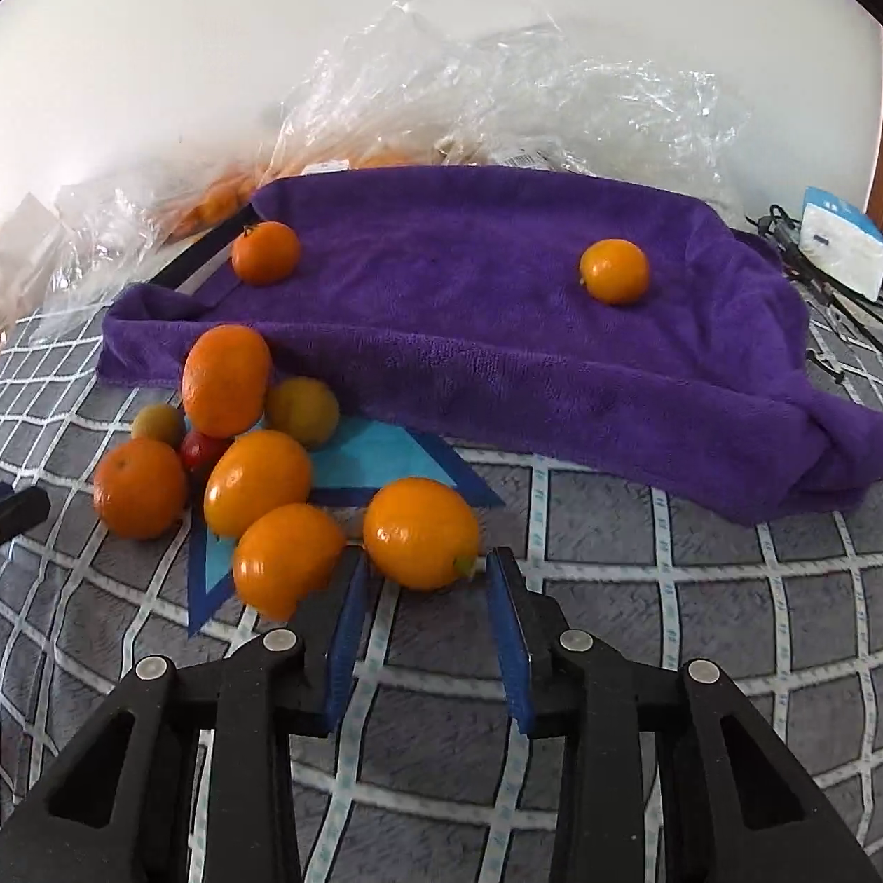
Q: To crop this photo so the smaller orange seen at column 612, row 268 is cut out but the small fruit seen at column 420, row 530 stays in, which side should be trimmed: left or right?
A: right
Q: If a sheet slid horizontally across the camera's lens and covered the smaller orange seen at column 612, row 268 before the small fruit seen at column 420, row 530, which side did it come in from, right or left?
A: right
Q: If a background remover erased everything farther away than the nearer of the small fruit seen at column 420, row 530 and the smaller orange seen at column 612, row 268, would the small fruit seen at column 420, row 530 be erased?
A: no
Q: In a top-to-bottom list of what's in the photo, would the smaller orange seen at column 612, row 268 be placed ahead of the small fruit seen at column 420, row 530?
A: yes
